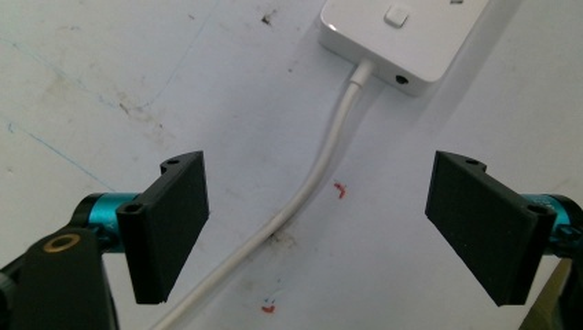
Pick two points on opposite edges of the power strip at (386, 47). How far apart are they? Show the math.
Actual size ≈ 8.4 cm
Endpoints: (326, 47), (459, 47)
Apparent size = 459 - 326 = 133 px
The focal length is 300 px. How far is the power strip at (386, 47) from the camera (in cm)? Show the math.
Depth = focal length · actual size / apparent size = 300 · 8.4 / 133 = 18.9 cm
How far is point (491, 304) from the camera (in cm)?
19.7
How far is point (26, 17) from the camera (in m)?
0.240
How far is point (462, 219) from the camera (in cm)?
9.0
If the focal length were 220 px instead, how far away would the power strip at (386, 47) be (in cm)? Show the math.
Depth = focal length · actual size / apparent size = 220 · 8.4 / 133 = 13.9 cm
